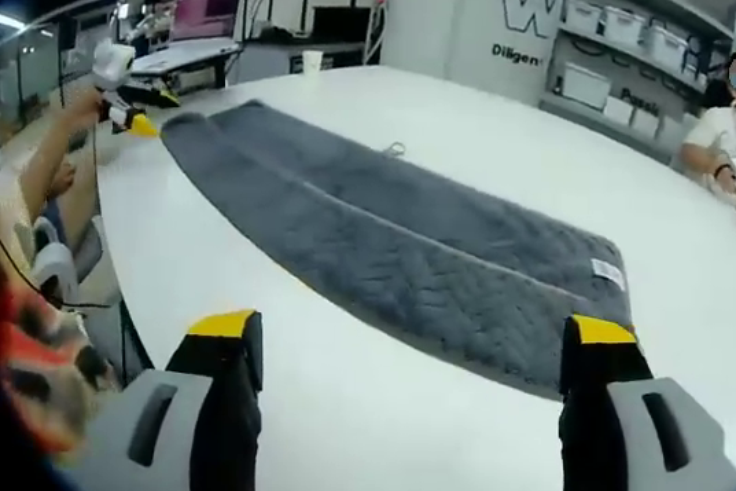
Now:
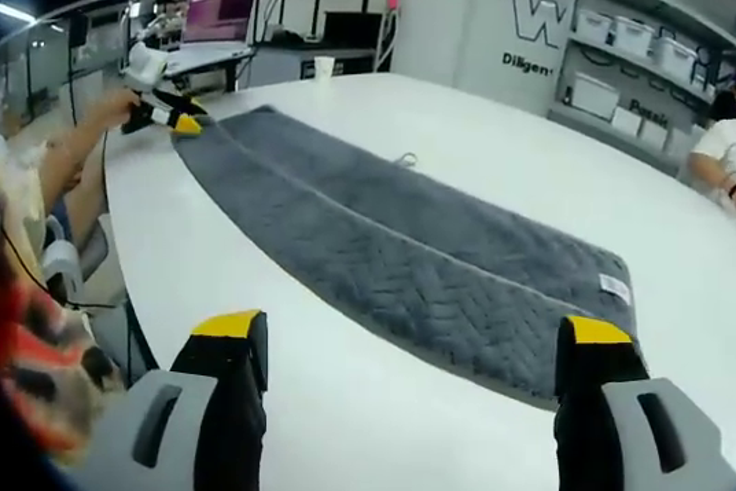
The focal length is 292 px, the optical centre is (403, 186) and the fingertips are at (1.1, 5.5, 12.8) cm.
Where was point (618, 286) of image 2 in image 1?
[611, 271]
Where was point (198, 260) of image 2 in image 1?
[190, 255]
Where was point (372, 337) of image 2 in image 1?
[363, 326]
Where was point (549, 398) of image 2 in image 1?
[545, 387]
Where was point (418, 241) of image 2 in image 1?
[405, 228]
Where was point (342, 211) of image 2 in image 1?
[330, 200]
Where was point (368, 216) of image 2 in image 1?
[355, 205]
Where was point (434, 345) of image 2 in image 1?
[424, 332]
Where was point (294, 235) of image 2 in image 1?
[283, 227]
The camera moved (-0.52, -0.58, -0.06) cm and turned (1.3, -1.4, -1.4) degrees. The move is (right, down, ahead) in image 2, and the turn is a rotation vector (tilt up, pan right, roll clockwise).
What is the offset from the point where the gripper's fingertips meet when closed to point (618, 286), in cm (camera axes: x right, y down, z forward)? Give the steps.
In image 1: (611, 271)
Lens distortion: too large to triangulate
Depth by eye ≈ 24.8 cm
Right of the camera ≈ 24.3 cm
Down from the camera ≈ 11.4 cm
From the fingertips = (right, down, depth) − fingertips = (24.3, 11.4, 24.8) − (1.1, 5.5, 12.8) = (23.2, 5.9, 12.0) cm
Between the fingers? no
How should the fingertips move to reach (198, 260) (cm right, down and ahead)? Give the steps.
In image 1: (190, 255)
Lens distortion: too large to triangulate
Depth by eye ≈ 21.4 cm
Right of the camera ≈ -18.9 cm
Down from the camera ≈ 6.9 cm
From the fingertips = (right, down, depth) − fingertips = (-18.9, 6.9, 21.4) − (1.1, 5.5, 12.8) = (-20.0, 1.4, 8.6) cm
Between the fingers? no
